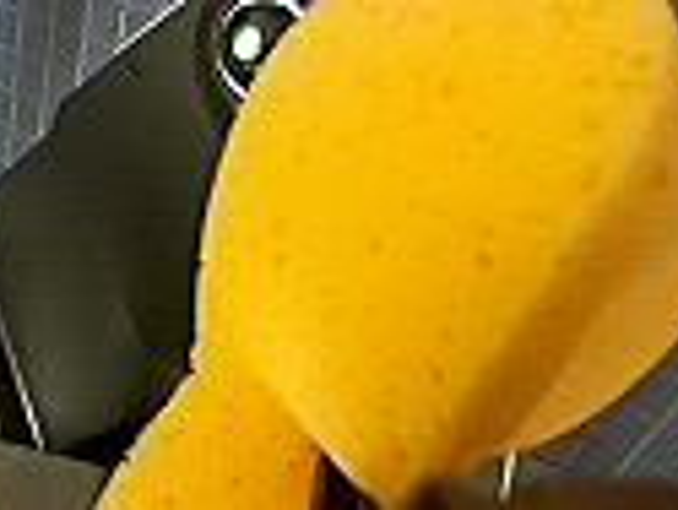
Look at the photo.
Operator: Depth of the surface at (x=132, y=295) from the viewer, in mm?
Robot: 304
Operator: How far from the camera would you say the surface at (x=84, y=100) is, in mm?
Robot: 296
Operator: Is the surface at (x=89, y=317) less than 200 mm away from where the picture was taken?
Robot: No
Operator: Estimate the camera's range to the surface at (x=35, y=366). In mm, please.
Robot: 392
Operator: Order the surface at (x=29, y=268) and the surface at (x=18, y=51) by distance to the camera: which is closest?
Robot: surface at (x=29, y=268)
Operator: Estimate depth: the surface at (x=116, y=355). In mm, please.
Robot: 348
